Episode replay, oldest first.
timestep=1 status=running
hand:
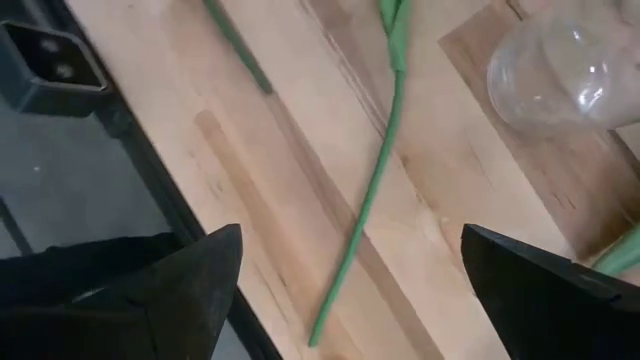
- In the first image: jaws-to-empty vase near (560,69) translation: right by 103 mm, up by 51 mm, forward by 69 mm
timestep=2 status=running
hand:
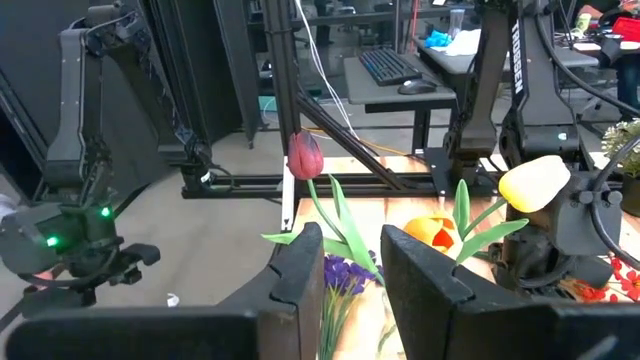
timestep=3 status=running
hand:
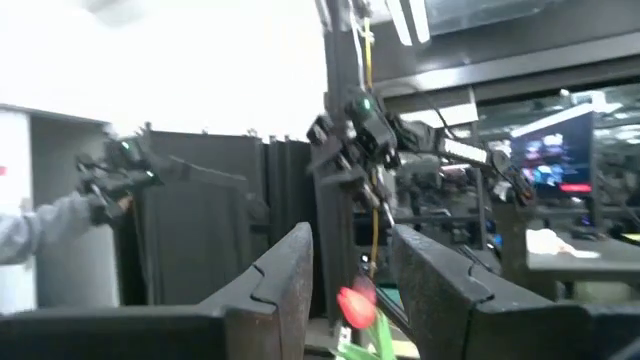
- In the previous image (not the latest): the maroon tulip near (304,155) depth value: 299 mm
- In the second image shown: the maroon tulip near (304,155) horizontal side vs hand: left
